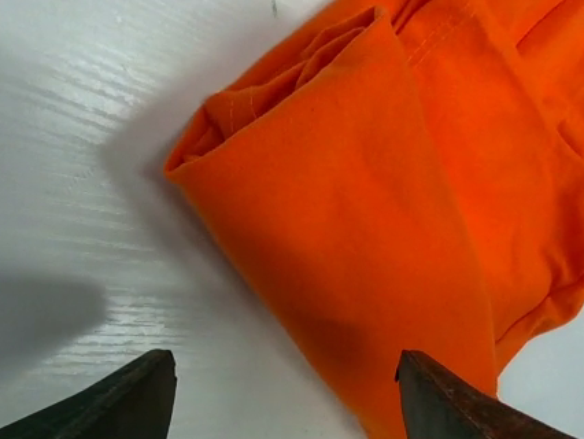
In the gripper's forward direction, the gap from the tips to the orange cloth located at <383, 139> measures 7 centimetres.
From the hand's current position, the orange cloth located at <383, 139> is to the right.
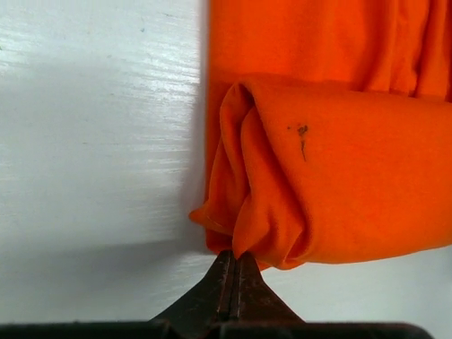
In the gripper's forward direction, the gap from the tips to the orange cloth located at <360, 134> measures 4 centimetres.
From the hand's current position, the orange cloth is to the right.
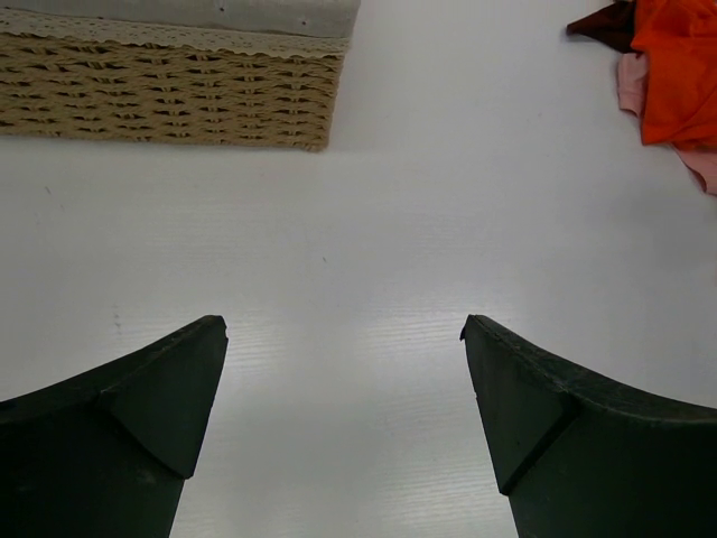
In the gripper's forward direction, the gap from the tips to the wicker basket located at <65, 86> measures 23 centimetres.
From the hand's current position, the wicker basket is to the left.
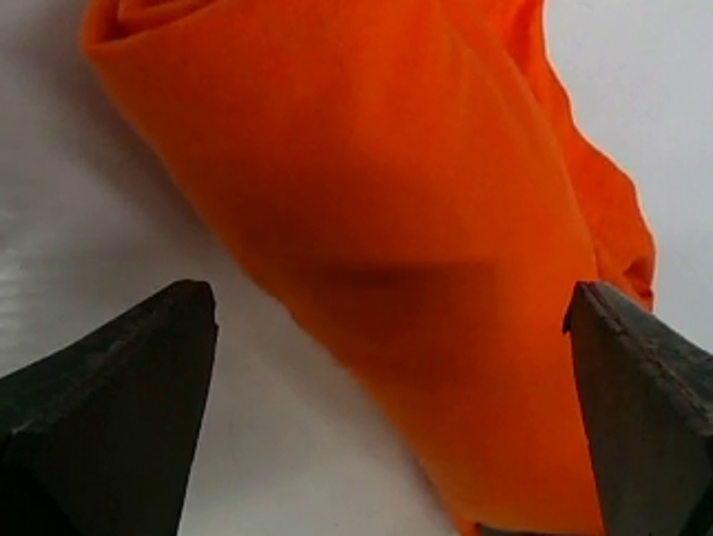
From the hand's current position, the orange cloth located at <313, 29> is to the left.
